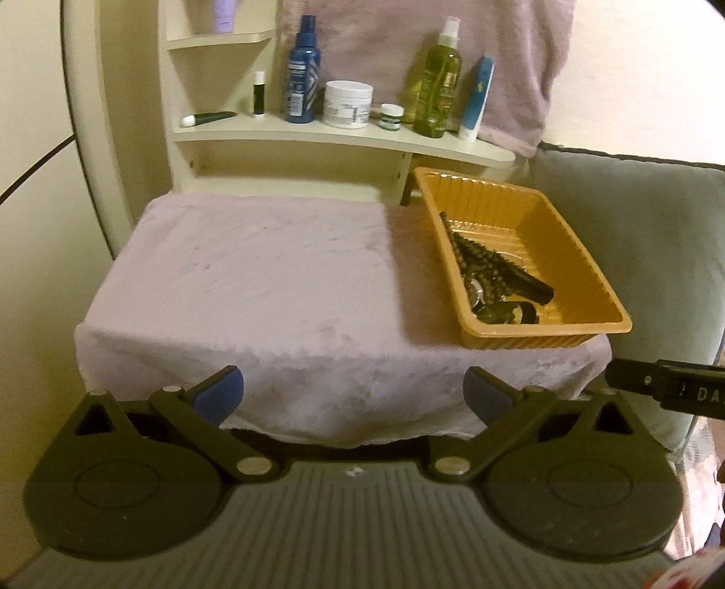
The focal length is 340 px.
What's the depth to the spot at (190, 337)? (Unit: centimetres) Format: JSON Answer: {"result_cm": 27}
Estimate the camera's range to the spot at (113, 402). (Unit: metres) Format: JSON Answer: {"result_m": 0.07}
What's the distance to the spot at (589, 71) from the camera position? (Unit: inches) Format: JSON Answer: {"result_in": 16}
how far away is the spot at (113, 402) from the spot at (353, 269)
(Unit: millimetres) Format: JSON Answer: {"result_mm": 299}
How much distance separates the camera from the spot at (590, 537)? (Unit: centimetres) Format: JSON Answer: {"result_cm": 3}
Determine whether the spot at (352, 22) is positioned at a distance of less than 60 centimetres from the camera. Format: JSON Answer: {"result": true}
